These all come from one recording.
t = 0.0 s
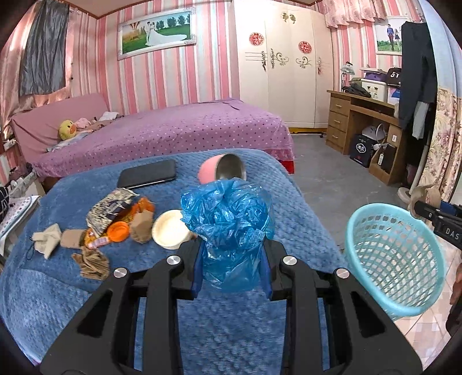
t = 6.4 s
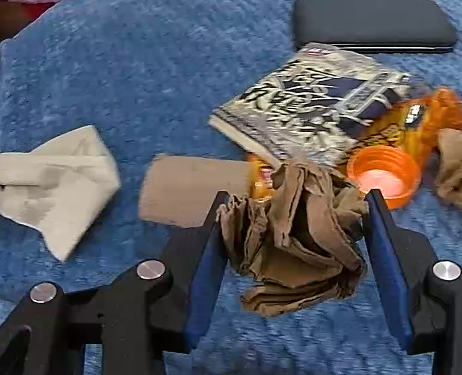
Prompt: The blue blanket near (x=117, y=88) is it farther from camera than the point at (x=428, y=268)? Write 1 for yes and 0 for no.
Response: 1

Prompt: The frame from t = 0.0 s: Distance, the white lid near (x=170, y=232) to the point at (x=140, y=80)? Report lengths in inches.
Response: About 118.0 in.

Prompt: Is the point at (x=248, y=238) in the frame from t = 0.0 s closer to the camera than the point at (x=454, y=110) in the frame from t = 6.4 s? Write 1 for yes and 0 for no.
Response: 1

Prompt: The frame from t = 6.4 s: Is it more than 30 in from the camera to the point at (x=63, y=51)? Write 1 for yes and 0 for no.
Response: 0

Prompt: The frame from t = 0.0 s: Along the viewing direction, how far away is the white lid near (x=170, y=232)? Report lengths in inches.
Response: About 9.5 in.

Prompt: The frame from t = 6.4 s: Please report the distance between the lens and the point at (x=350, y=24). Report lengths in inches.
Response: About 11.4 in.

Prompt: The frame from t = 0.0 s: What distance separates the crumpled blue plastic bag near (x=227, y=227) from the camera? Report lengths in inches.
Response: About 3.9 in.

